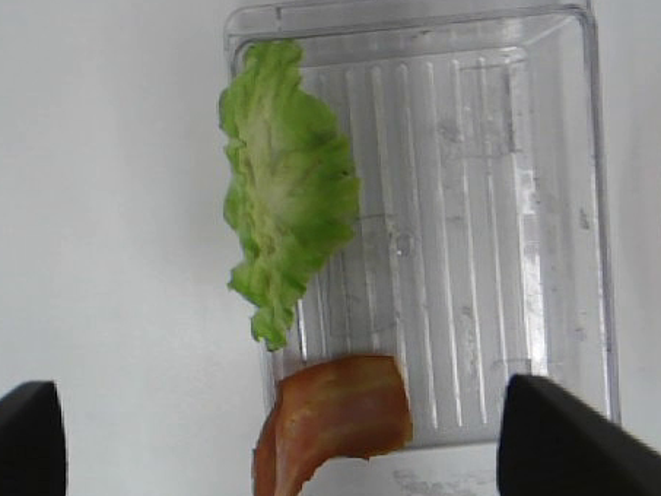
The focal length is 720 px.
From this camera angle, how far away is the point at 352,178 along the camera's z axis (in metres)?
0.311

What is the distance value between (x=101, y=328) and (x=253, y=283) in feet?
0.316

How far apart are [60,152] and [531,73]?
0.204 metres

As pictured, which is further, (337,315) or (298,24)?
(337,315)

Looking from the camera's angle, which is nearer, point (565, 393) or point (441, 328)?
point (565, 393)

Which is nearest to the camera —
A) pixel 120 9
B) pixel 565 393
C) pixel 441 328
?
pixel 565 393

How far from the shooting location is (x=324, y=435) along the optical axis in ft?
1.038

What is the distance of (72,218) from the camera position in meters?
0.304

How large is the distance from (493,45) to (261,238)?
0.439 feet

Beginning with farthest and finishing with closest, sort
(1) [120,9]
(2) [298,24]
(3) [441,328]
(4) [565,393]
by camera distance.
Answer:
1. (3) [441,328]
2. (1) [120,9]
3. (2) [298,24]
4. (4) [565,393]

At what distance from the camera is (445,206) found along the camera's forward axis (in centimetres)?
31.8

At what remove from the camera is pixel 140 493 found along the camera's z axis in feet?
1.052

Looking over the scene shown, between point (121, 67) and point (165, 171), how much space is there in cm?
4.7

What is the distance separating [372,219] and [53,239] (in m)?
0.139

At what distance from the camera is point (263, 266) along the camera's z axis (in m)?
0.261

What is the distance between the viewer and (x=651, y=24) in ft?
1.044

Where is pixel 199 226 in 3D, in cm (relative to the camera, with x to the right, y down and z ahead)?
(-5.7, -0.9, 31.0)

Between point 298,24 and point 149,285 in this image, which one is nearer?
point 298,24

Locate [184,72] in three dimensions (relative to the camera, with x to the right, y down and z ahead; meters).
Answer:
(-0.062, -0.075, 0.302)

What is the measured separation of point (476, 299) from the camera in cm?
32.4

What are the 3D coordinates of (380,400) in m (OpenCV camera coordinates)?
(0.022, 0.067, 0.321)

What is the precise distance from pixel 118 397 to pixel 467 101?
0.656ft

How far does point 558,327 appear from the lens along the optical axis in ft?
1.078
